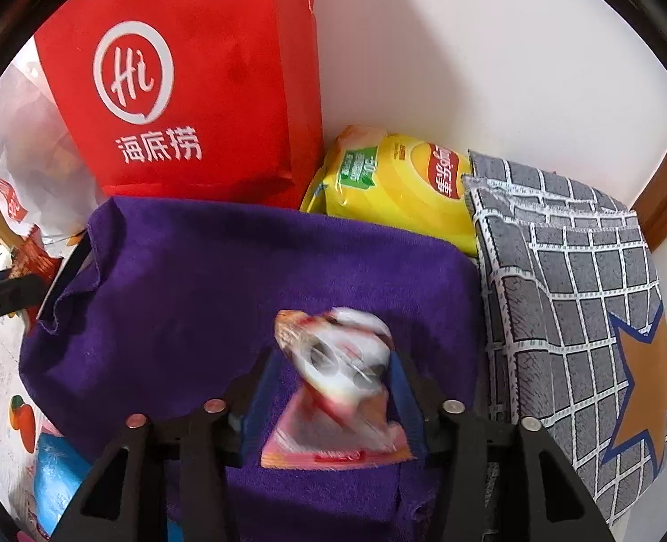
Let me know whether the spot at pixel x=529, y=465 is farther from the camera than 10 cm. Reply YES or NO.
NO

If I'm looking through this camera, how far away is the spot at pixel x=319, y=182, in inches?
approximately 7.9 in

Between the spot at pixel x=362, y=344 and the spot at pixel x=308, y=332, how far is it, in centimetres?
approximately 2.6 cm

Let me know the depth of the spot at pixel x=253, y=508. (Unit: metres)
approximately 0.106 m

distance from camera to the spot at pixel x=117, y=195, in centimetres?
approximately 20.5 cm

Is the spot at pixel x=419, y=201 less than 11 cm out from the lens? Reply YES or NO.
NO

